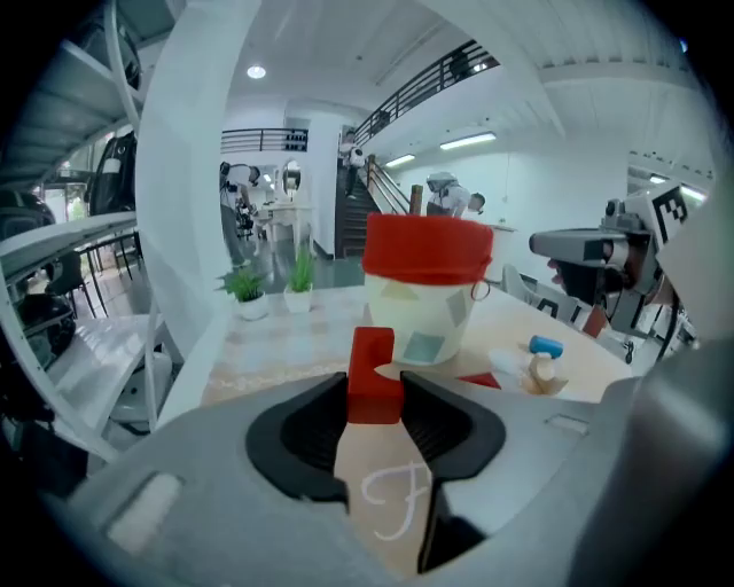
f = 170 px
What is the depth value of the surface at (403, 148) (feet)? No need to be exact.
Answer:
The camera is 12ft from the surface at (403, 148).
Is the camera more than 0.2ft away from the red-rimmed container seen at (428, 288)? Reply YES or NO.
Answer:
YES
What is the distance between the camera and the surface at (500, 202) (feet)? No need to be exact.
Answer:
8ft or so.
